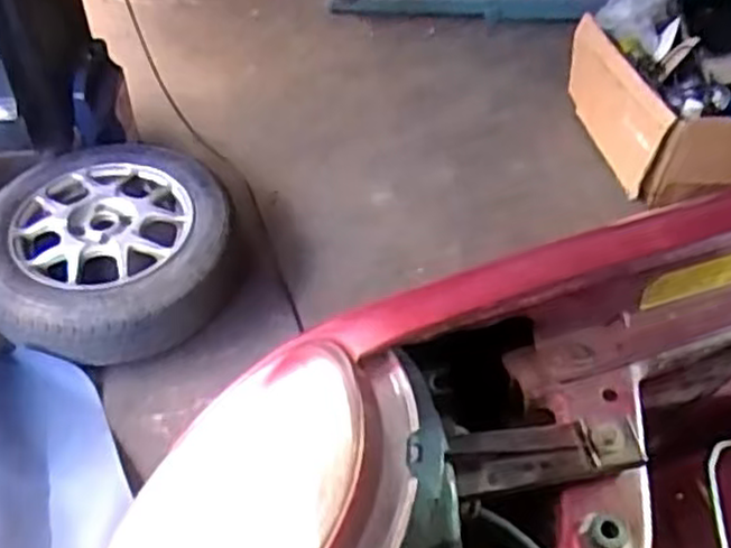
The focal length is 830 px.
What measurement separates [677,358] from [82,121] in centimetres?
159.2

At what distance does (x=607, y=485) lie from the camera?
472mm

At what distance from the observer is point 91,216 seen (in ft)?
5.70

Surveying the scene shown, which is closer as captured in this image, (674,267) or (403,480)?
(403,480)

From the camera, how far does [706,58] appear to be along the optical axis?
191.9 cm

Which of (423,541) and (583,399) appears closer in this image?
(423,541)

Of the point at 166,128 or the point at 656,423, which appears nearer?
the point at 656,423

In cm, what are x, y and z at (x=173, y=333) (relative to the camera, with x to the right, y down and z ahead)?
(-38.1, 11.6, 164.6)

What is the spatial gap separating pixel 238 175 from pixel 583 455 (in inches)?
65.54

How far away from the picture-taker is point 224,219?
1764mm

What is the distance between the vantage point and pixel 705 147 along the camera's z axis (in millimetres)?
1827

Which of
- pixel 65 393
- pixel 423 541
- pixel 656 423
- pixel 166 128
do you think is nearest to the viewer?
pixel 423 541

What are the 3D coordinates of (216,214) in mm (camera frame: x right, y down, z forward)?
(-327, -132, 1814)

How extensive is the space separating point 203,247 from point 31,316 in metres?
0.34

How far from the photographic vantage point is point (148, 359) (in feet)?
5.37

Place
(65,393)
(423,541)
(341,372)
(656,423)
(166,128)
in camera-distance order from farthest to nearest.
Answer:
(166,128) → (65,393) → (656,423) → (341,372) → (423,541)

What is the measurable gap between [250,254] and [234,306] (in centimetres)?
12.3

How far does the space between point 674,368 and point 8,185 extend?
5.135 ft

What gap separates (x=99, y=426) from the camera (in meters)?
1.56

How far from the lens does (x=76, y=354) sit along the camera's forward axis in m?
1.60

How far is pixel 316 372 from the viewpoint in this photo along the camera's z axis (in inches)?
20.41

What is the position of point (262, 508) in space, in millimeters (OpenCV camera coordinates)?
(-67, 151, 543)

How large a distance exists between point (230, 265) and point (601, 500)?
1.34m
